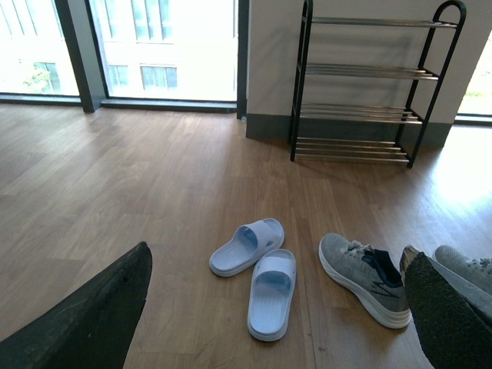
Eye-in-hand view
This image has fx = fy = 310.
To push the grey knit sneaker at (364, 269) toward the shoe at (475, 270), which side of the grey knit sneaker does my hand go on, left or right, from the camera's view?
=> left
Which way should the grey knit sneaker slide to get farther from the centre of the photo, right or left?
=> right
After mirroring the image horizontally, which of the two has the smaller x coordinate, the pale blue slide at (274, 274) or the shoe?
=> the shoe
